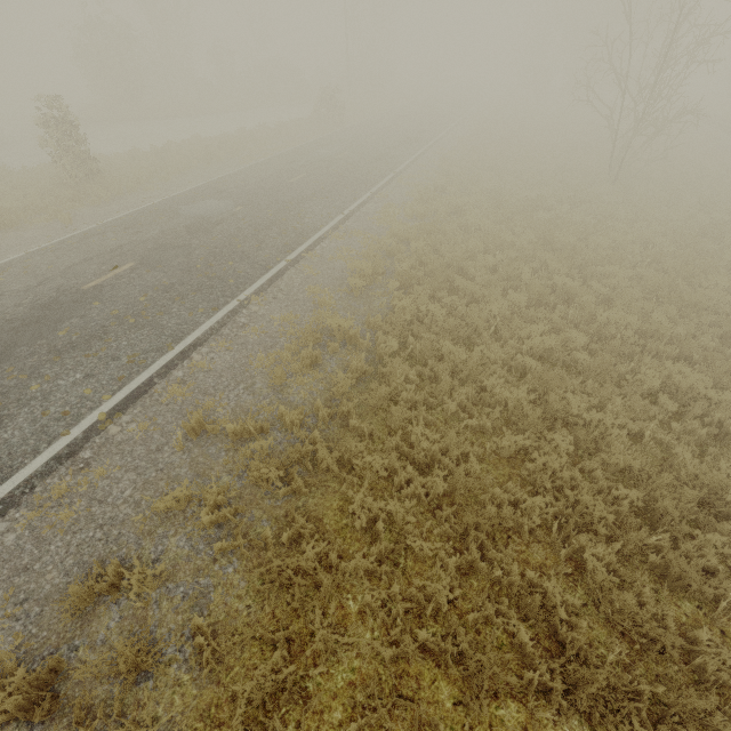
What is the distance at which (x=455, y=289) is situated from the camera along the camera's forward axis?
1038 cm

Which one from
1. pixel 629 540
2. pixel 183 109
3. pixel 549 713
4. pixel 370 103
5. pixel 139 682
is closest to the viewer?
pixel 549 713

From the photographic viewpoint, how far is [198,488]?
543cm

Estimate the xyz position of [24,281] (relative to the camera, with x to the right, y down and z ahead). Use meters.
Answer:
(-8.69, -2.14, 9.31)

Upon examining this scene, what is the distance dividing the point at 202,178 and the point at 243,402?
50.1ft

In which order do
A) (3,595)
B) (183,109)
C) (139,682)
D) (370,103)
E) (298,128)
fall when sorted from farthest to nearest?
(370,103)
(183,109)
(298,128)
(3,595)
(139,682)

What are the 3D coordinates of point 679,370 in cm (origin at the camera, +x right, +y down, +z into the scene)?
(617, 10, 719)

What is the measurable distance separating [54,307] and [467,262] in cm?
1074

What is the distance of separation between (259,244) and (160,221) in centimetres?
417

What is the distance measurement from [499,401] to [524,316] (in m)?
3.29

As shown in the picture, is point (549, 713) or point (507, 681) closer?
point (549, 713)

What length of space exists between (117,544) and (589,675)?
568cm

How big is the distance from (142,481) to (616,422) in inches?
300

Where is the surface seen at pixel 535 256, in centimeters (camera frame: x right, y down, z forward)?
(522, -336, 1126)

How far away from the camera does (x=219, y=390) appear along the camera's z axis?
6.95 metres

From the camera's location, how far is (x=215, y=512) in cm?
488

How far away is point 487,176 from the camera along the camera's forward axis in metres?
17.9

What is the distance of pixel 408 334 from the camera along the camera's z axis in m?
8.37

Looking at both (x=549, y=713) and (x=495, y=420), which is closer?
(x=549, y=713)

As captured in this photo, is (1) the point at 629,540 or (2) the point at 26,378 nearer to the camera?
(1) the point at 629,540

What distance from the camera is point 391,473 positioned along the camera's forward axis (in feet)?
19.4

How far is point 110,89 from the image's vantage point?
30266 mm
